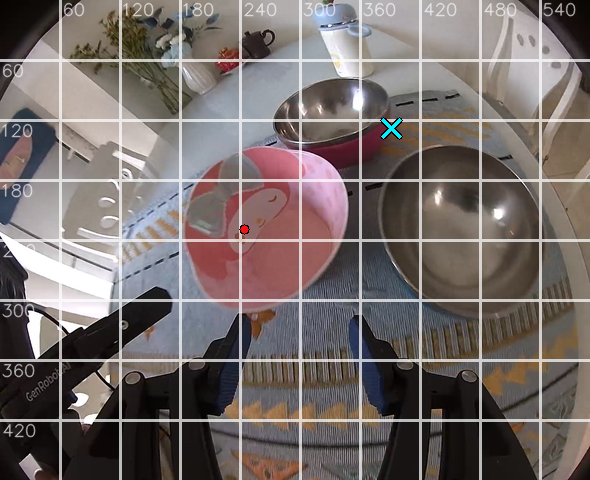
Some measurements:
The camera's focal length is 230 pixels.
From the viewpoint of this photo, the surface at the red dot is 0.23 metres away.
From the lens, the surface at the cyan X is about 0.22 metres away.
